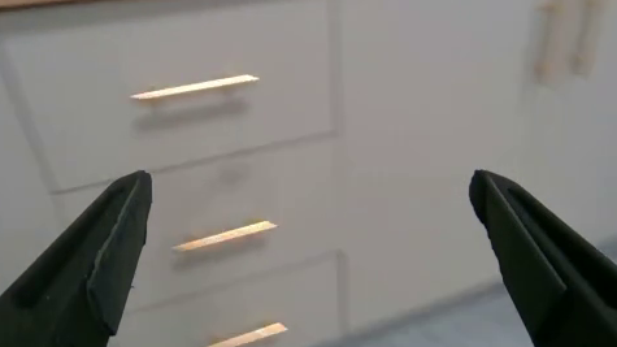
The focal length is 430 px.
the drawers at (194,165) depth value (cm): 55.2
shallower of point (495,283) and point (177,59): point (177,59)
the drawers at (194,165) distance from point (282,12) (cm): 22.1
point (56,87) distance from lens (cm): 44.8
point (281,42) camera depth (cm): 53.4
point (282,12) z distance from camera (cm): 51.8
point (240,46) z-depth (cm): 51.3
